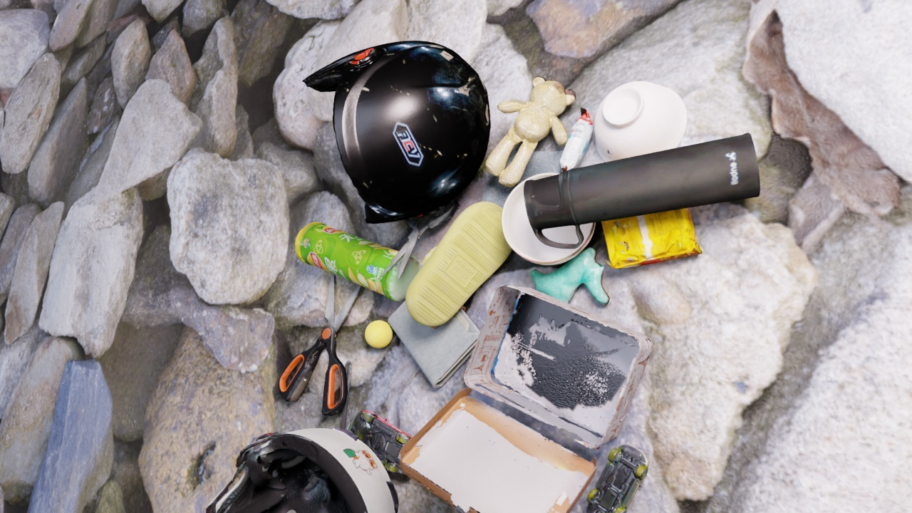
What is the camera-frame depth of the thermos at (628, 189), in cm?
72.7
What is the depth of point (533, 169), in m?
0.887
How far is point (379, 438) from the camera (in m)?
0.870
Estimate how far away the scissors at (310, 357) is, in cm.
101.3
